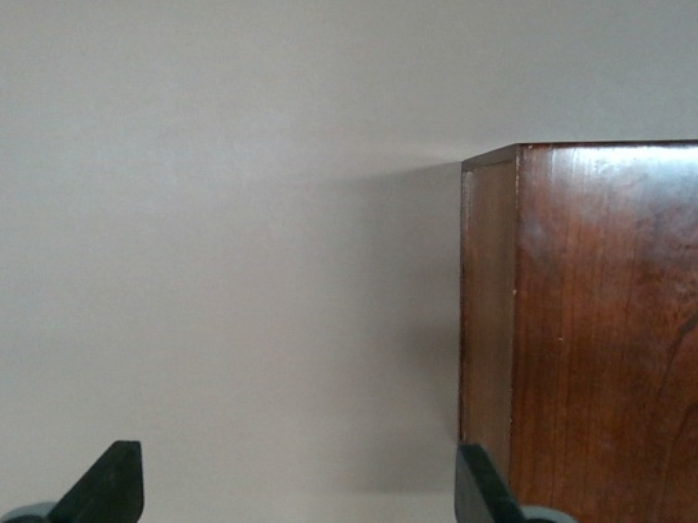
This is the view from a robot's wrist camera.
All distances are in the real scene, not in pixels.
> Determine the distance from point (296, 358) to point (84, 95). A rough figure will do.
39 centimetres
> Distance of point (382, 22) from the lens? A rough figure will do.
60 centimetres
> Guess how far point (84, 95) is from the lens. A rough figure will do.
61 centimetres
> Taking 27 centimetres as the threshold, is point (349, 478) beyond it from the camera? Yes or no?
yes
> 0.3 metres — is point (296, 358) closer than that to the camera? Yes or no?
no
